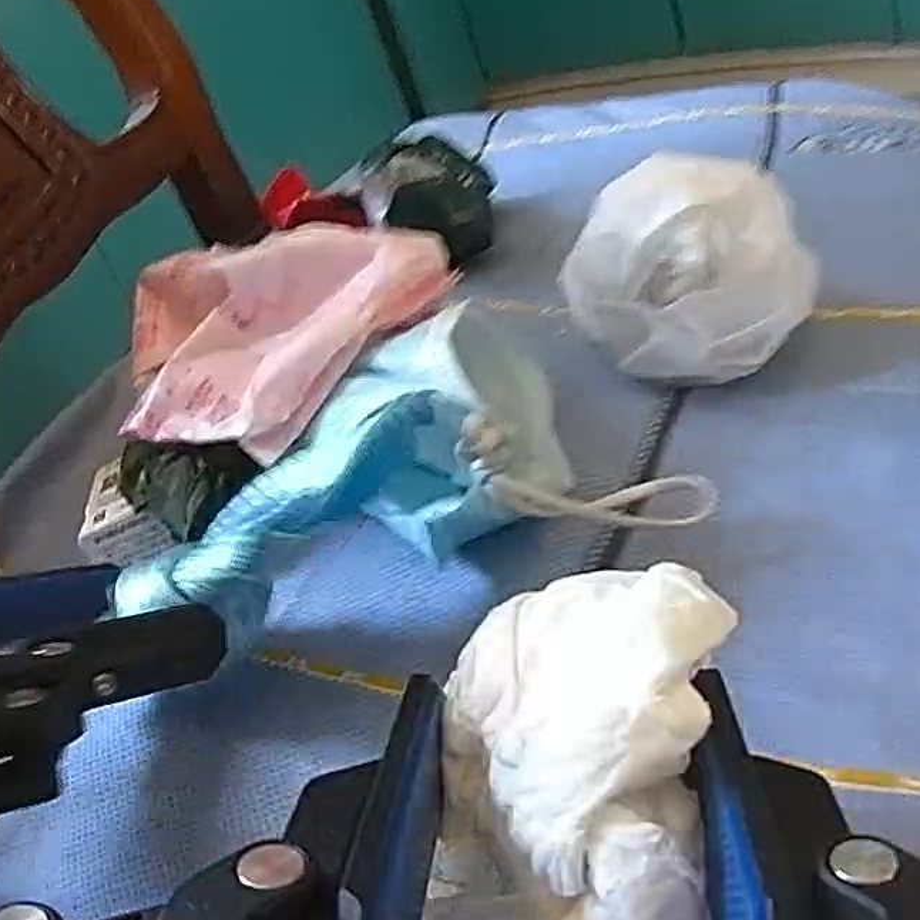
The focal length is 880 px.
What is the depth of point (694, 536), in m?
0.225
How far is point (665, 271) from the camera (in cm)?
23.5
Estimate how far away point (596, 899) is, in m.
0.094
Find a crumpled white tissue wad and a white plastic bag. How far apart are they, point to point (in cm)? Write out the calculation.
Crumpled white tissue wad: pixel (584, 778), depth ≈ 10.0 cm
White plastic bag: pixel (684, 281), depth ≈ 23.4 cm
Gap across the image ≈ 9.4 cm
Depth gap = 23.4 - 10.0 = 13.4 cm
Straight-line distance = √(gap across the image² + depth gap²) = √(9.4² + 13.4²) = 16.4 cm
